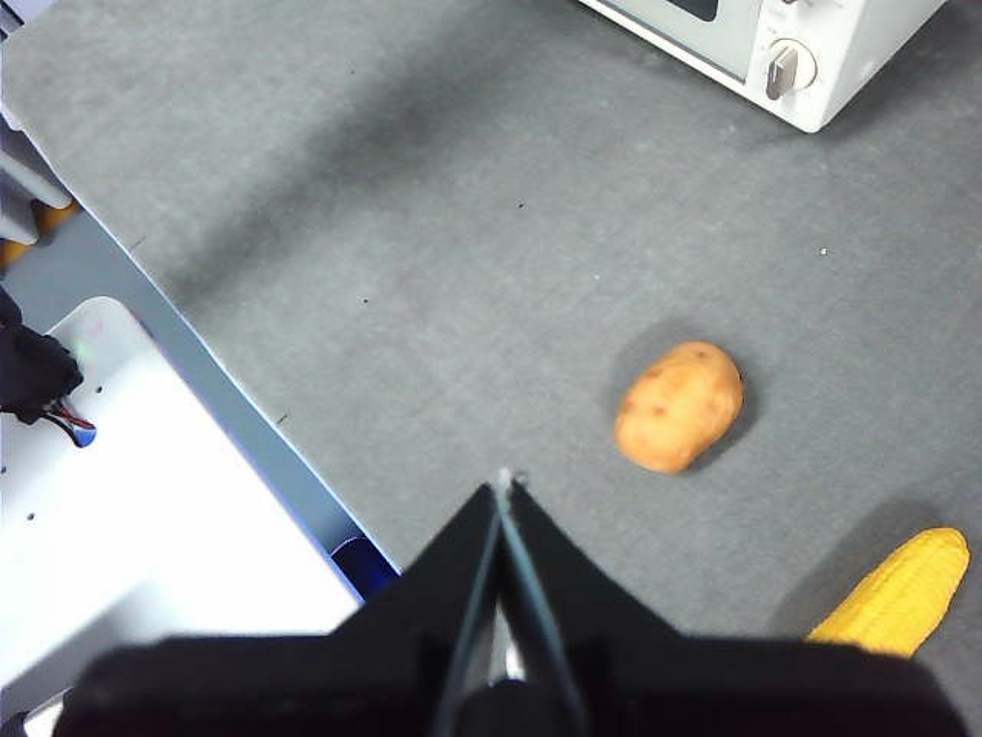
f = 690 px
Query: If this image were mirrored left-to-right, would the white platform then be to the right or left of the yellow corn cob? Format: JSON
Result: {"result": "right"}
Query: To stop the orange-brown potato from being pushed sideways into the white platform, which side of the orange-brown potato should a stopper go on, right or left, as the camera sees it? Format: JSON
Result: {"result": "left"}
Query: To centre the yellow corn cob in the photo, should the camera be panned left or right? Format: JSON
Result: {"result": "right"}
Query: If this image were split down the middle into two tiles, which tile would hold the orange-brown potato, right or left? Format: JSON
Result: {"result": "right"}
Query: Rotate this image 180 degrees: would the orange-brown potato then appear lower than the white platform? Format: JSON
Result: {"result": "yes"}
